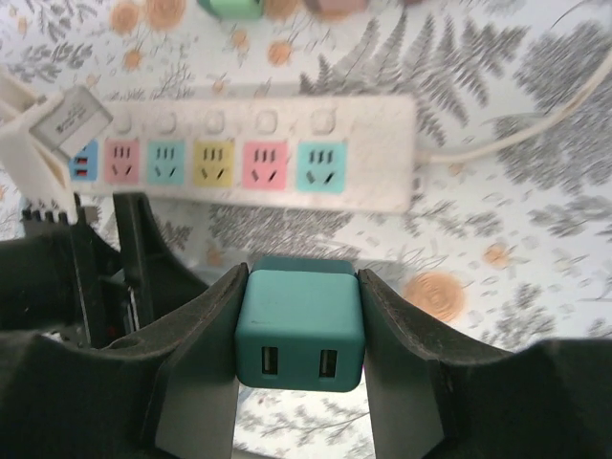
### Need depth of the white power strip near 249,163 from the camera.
27.4 centimetres

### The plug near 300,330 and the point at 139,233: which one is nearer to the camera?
the plug near 300,330

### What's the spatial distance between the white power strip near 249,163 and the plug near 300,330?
18.4 centimetres

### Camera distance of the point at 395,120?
24.3 centimetres

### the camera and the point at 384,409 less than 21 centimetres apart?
yes

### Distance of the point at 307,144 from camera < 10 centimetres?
no

